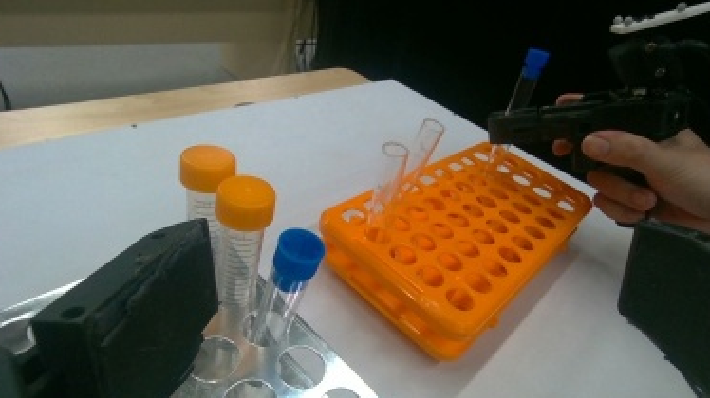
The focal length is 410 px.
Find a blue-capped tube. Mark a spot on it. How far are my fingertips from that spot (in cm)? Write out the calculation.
Where the fingertips would meet: pixel (410, 232), depth ≈ 11.2 cm
Blue-capped tube: pixel (298, 247), depth ≈ 13.9 cm
Ahead = object depth − fingertip depth = 13.9 − 11.2 = 2.7 cm
Right of the fingertips ≈ -3.5 cm
Down from the fingertips ≈ 0.5 cm
Distance = √(ahead² + right² + down²) = √(2.7² + (-3.5)² + 0.5²) = 4.4 cm
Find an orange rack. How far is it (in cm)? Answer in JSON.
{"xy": [485, 222], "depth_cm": 31.3}
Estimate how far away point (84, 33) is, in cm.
131.0
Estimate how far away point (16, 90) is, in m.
1.519
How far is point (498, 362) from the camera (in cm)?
27.4
